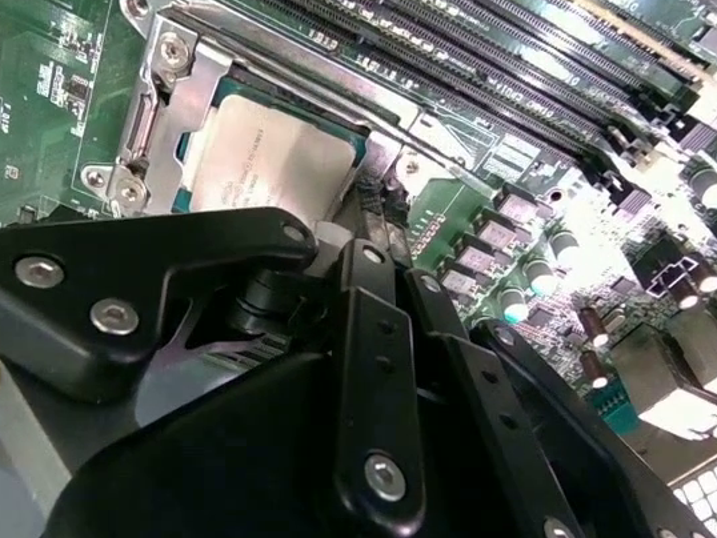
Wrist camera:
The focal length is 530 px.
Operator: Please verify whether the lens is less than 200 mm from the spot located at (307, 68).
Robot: Yes.
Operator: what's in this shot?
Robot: A black robot gripper with hex-head screws reaches over a green motherboard, with its tips near a silver CPU in a metal socket frame and long dark slots and other components nearby.
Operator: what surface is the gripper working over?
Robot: It's working over a green circuit board full of electronic components.
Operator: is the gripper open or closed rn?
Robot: The black fingers look closed or nearly closed, with their tips close together near the CPU socket.
